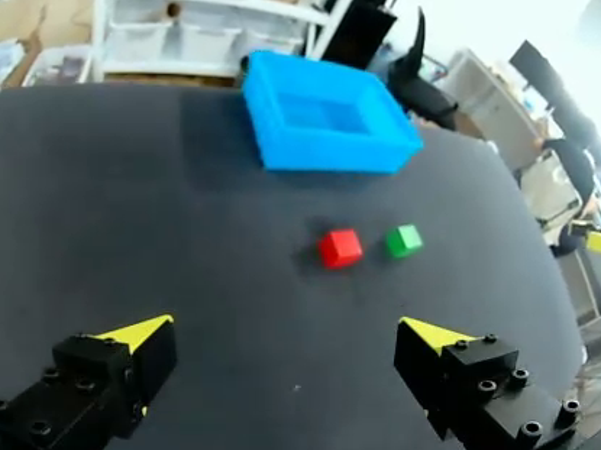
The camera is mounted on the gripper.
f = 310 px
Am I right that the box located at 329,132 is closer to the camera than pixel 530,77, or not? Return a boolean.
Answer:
true
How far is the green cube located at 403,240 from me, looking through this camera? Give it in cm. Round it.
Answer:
35 centimetres
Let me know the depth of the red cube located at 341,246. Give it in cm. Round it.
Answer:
31 centimetres
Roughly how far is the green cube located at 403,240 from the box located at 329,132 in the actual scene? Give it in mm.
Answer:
155 millimetres
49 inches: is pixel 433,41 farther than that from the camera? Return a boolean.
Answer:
true
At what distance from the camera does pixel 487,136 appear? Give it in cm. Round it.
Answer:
257 centimetres
